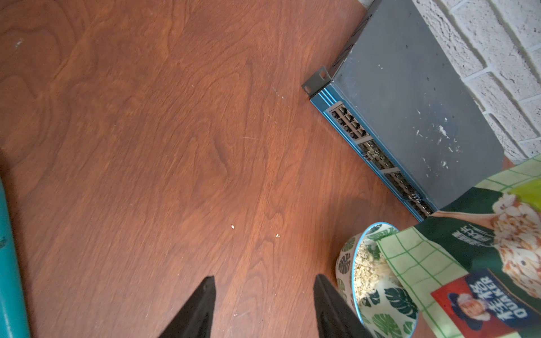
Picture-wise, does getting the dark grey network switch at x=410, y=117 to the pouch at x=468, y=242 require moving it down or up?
down
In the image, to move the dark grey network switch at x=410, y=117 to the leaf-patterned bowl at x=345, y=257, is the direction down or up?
down
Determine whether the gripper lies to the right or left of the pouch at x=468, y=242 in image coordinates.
left
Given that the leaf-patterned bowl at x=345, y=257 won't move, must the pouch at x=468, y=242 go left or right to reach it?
left
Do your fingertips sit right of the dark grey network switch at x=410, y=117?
no
